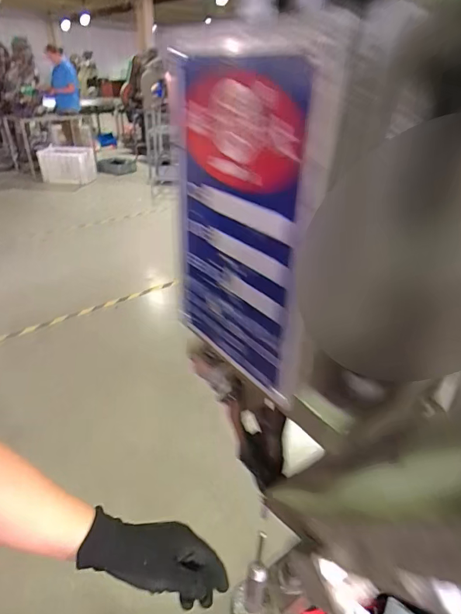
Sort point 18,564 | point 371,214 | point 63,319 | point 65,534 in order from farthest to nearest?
point 63,319 > point 18,564 > point 65,534 > point 371,214

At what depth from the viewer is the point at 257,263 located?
124 mm

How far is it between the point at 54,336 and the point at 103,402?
0.582m

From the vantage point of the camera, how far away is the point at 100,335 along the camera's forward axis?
8.648ft

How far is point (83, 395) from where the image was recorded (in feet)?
8.869

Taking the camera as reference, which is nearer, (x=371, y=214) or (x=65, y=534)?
(x=371, y=214)

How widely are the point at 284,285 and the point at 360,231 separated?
27 millimetres

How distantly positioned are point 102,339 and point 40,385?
527 mm

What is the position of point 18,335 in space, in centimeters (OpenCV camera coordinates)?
(-137.3, 18.5, 244.5)

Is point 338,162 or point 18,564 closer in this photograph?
point 338,162

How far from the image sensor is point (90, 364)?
2713mm

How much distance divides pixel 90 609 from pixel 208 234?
4.629 feet

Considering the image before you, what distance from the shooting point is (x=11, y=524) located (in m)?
0.343

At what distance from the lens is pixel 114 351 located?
269.9 centimetres

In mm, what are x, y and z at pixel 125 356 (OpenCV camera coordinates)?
(-760, 358, 2726)

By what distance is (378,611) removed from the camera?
0.427 meters

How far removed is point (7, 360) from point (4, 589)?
5.660ft

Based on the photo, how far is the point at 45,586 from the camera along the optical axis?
3.799 ft

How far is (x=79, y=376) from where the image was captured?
8.848ft

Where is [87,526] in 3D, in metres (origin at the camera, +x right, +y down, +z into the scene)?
(-0.142, 0.218, 0.376)

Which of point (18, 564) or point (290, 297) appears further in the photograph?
point (18, 564)

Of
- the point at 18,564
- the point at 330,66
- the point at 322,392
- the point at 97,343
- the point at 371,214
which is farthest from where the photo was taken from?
the point at 97,343

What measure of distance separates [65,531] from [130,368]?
2.457 m
